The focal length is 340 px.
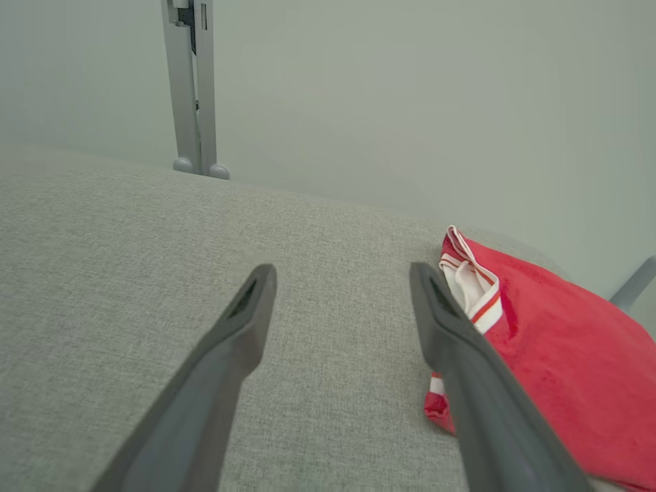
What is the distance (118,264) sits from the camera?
0.230 metres

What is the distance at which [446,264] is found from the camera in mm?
280

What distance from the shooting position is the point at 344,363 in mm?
203

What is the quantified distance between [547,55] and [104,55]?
711 mm

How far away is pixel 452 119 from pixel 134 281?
53.9 centimetres

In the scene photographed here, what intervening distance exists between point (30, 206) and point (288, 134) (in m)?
0.420

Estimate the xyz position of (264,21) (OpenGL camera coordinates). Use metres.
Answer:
(-0.096, 0.342, -0.508)

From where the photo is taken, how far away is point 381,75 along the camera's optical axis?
0.537m

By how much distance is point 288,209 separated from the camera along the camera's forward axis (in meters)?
0.336

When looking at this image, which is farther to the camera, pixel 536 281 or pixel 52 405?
pixel 536 281

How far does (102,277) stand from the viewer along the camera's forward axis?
0.217 m

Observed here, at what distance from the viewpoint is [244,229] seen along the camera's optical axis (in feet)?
0.955

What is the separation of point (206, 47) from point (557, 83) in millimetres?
563

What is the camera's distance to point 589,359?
21.1cm

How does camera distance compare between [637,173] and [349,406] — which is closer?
[349,406]

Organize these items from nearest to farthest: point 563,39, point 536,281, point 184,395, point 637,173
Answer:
point 184,395 < point 536,281 < point 563,39 < point 637,173

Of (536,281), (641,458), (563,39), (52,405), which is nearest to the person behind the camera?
(52,405)

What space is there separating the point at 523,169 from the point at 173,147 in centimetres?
65.4

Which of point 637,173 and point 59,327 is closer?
point 59,327

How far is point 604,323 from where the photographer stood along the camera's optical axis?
237mm

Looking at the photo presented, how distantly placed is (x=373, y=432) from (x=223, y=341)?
131 millimetres

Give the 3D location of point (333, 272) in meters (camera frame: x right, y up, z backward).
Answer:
(0.004, -0.021, -0.266)

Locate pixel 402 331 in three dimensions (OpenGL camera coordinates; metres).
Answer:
(0.051, -0.058, -0.232)
